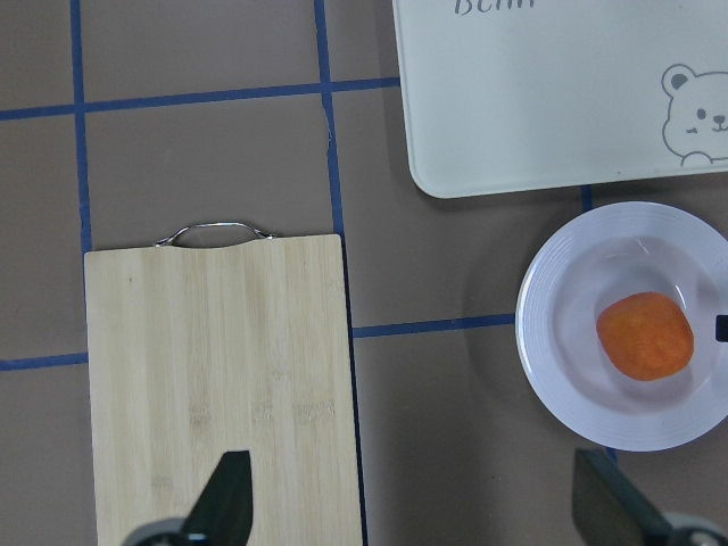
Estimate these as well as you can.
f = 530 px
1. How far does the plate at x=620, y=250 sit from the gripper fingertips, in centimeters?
About 40.7 cm
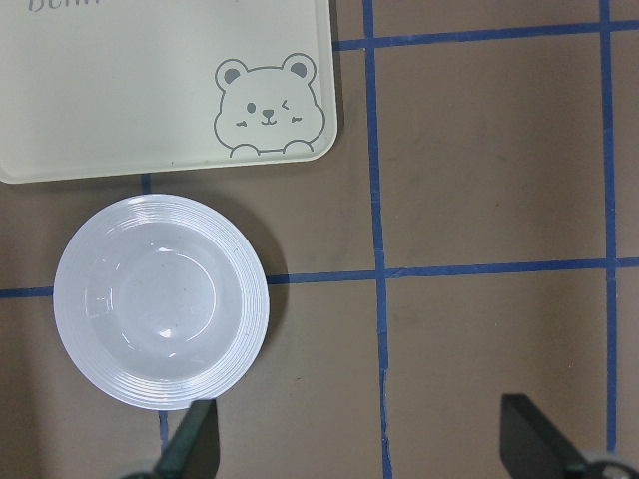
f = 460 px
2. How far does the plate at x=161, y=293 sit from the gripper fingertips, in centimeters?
About 38.8 cm
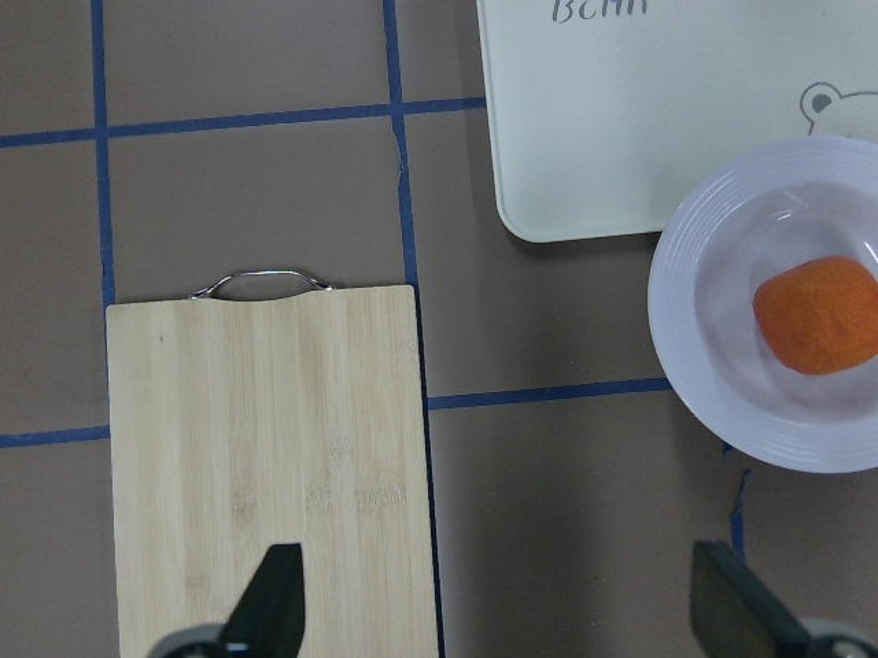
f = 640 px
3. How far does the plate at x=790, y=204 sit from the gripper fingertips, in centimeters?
About 42.5 cm
